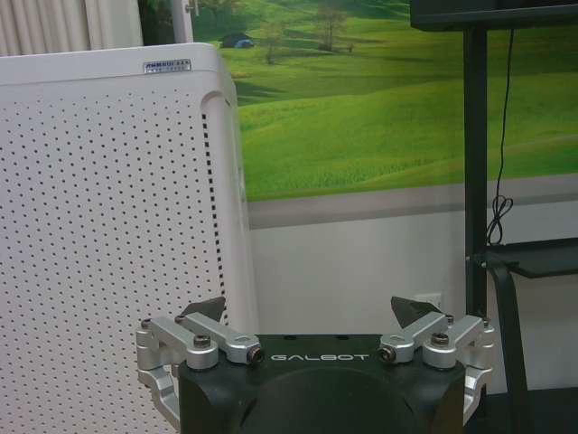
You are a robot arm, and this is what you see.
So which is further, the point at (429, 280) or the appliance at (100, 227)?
The point at (429, 280), by depth.
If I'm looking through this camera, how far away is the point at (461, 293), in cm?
Its depth is about 113.6 cm.
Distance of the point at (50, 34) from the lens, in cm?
The point at (50, 34) sits about 85.5 cm away.
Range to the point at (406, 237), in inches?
The camera is 43.5 in from the point at (406, 237).
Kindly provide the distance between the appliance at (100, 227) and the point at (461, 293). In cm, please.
My estimate is 104.8 cm.
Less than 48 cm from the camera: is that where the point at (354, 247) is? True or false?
False.
